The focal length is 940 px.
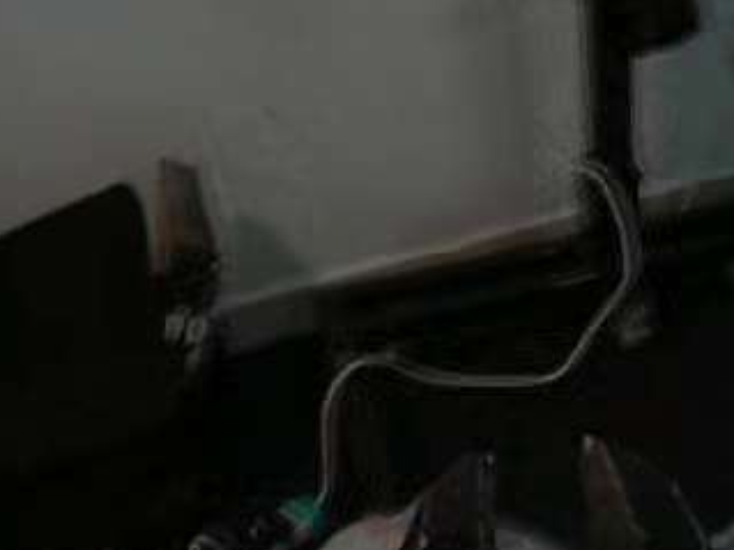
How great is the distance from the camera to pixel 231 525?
1143 millimetres

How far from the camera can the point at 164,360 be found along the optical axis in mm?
1073

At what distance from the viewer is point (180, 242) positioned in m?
1.123

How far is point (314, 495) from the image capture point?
3.928 feet

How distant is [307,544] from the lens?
1.141m

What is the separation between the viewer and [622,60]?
118.1cm

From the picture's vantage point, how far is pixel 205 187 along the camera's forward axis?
4.544ft

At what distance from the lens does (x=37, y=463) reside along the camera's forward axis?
1.057 m
